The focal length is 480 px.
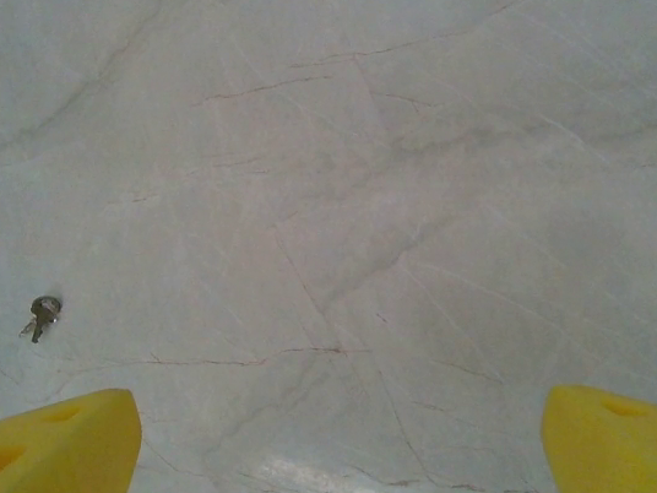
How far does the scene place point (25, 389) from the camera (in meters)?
0.281

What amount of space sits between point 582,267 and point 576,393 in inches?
3.22

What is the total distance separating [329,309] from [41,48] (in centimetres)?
23.4

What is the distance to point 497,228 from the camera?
166 mm

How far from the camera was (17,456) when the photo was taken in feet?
0.223

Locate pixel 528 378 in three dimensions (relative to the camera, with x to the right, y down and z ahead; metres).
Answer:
(0.067, 0.044, 0.161)

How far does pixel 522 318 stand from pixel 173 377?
16.0 cm

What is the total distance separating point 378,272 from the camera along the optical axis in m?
0.185

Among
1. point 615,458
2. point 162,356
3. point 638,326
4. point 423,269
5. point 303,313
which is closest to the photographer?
point 615,458

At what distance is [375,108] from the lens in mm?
185

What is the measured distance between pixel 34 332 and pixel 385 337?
20.5 cm

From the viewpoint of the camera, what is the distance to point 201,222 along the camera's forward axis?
0.731 feet

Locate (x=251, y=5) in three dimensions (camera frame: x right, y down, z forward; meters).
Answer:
(-0.034, -0.107, 0.210)

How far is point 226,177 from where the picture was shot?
216 millimetres

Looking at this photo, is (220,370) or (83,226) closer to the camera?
(220,370)

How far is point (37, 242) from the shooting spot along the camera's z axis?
0.276m

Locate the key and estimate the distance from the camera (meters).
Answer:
(43,313), 0.264 meters

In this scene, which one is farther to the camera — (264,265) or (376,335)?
(264,265)
